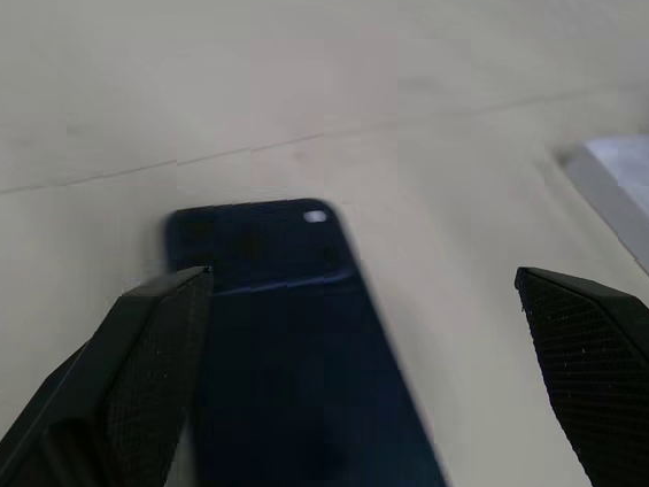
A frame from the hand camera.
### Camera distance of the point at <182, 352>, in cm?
Roughly 8.1 cm from the viewpoint.

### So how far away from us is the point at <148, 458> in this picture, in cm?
Roughly 6.7 cm.

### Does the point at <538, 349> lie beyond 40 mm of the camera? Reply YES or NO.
YES.

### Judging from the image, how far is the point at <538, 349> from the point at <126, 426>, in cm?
Roughly 7.8 cm in a straight line.

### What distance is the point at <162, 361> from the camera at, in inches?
I'd estimate 2.9 in.

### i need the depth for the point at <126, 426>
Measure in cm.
Close to 6.1 cm.

